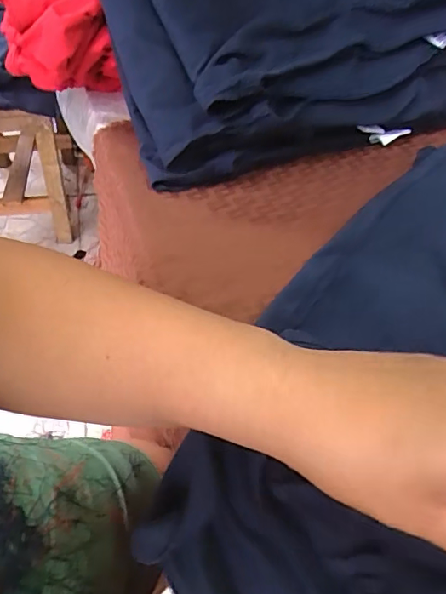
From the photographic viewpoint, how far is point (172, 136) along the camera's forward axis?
43.5cm

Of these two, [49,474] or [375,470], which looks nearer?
[375,470]

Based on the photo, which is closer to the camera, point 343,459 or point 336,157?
point 343,459

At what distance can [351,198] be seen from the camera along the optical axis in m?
0.476

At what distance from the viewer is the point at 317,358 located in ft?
0.733

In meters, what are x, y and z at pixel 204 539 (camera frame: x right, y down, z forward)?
(-0.010, 0.121, 0.264)

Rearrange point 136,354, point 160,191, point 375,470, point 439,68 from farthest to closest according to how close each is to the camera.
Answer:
point 439,68 → point 160,191 → point 136,354 → point 375,470

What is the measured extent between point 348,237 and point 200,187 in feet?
0.460

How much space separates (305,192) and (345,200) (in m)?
0.035

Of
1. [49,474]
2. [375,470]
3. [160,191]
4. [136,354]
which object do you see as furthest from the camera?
[160,191]

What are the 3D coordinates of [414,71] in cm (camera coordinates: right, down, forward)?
(18.3, -21.8, 50.4)

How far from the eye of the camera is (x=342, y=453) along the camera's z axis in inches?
7.70

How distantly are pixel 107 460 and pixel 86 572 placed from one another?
3.85 inches

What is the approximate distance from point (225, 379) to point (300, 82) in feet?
1.098

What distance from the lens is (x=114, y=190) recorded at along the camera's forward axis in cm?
47.7

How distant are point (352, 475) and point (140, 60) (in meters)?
0.414

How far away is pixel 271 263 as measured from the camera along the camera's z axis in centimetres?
40.5

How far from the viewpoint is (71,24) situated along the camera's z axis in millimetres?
490

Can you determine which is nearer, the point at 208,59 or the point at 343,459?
the point at 343,459

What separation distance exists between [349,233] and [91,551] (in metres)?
0.326

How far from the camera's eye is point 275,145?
469 millimetres

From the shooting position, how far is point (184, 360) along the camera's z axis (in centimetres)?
21.6

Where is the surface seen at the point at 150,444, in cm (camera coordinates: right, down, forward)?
(-8.2, 16.1, 56.7)
